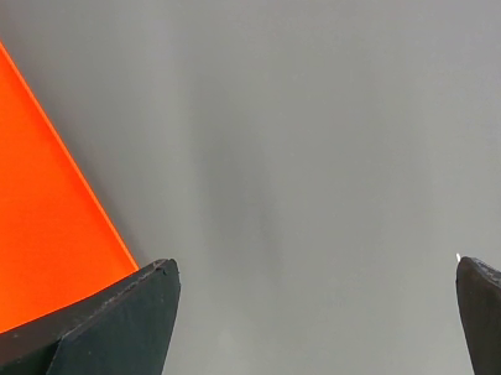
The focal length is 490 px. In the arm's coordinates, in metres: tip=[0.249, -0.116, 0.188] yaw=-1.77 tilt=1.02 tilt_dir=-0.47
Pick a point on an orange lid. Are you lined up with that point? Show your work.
Orange lid: pixel (14, 238)
Going straight down, the gripper lands at: (214, 262)
Offset right in the picture: about -0.112 m
Offset up in the picture: about 0.014 m
Picture right, in the arm's axes = (cos(yaw), sin(yaw)) = (cos(-1.77), sin(-1.77)) = (-0.198, -0.980)
Picture up, in the arm's axes = (-sin(yaw), cos(yaw)) = (0.980, -0.198)
Move = offset right * picture right + offset up * picture up = -0.112 * (-0.198, -0.980) + 0.014 * (0.980, -0.198) = (0.036, 0.107) m
Target = tip + move = (0.249, -0.116) + (0.036, 0.107) = (0.285, -0.009) m
Distance to move = sqrt(0.036^2 + 0.107^2) = 0.113 m
Lined up (within 0.02 m)? 0.113 >= 0.02, so no
